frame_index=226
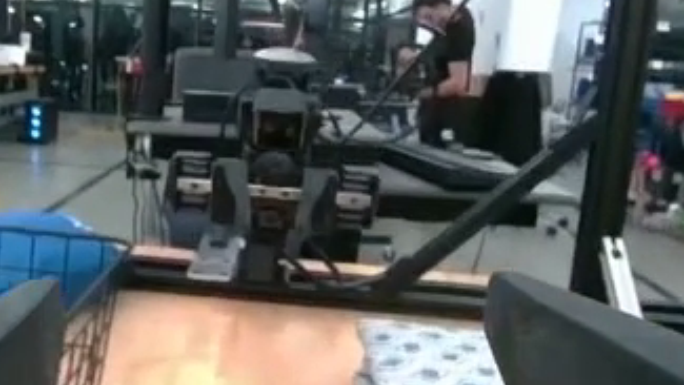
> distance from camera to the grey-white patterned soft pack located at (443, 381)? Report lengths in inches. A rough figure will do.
20 in
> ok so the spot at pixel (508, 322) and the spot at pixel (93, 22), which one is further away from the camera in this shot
The spot at pixel (93, 22)
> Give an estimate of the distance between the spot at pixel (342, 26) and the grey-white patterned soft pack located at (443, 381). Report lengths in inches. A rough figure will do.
180 in
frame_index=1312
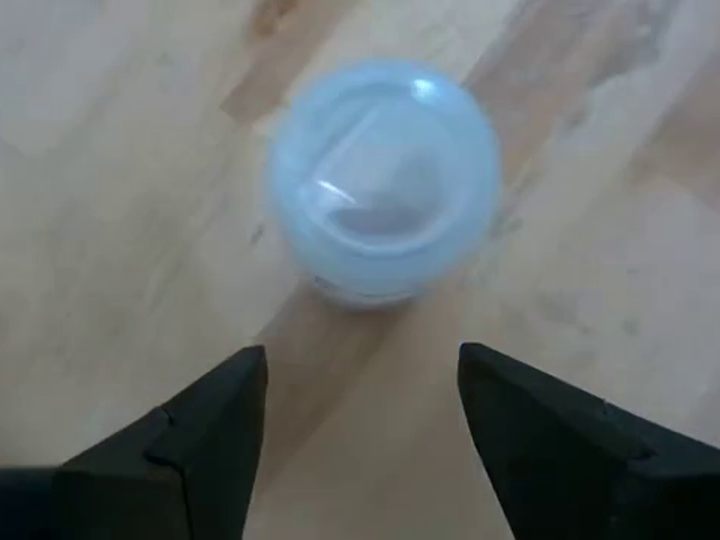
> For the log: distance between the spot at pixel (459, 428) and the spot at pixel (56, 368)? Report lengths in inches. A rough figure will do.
4 in
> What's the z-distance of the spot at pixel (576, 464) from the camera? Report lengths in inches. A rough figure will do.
3 in
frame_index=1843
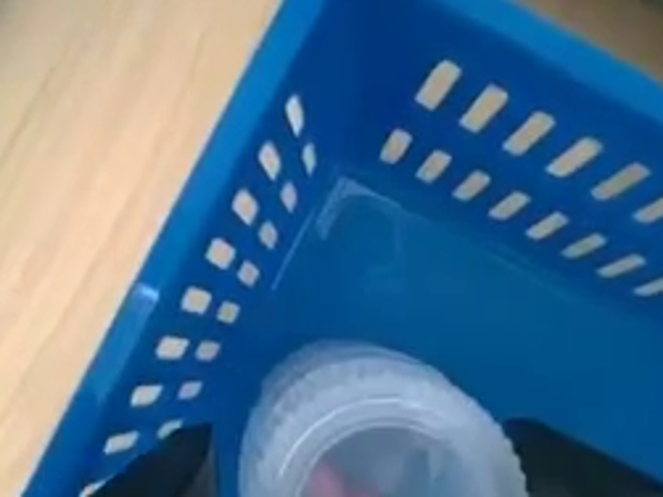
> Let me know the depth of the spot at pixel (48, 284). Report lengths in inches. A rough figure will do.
6 in
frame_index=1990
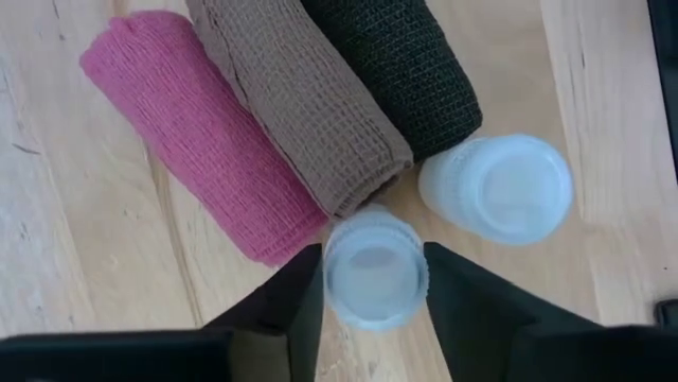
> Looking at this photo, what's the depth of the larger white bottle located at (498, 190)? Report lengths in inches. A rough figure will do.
4 in
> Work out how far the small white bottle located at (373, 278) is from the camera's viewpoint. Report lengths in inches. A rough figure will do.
4 in
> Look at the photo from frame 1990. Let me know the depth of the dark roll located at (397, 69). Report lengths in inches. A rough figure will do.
5 in
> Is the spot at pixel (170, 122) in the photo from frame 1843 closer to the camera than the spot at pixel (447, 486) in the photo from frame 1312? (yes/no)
No
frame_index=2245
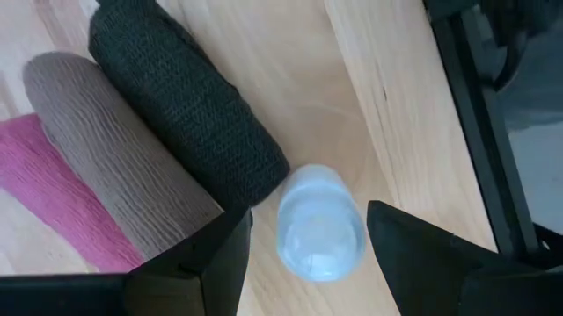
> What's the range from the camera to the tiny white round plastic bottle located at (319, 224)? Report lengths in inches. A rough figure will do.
4 in
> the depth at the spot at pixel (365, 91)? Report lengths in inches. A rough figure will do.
6 in
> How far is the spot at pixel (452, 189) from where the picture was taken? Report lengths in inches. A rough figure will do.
6 in
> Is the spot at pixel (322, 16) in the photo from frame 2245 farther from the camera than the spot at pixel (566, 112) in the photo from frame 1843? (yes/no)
Yes
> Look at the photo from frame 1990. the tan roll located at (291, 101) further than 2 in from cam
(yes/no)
Yes
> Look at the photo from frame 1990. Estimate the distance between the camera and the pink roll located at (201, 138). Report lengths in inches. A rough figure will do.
5 in
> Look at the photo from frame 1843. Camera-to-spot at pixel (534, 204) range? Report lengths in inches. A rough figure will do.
5 in
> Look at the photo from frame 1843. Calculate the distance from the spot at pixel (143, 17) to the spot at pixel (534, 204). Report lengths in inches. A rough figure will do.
3 in
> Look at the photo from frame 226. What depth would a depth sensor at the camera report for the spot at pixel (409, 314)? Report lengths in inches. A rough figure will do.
31 in
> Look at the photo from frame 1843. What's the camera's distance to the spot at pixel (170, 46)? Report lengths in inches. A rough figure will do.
6 in
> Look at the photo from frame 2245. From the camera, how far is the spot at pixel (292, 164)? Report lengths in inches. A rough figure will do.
6 in
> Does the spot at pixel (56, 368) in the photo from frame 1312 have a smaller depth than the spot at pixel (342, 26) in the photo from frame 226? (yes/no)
Yes
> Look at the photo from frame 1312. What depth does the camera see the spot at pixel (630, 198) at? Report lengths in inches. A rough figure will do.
5 in
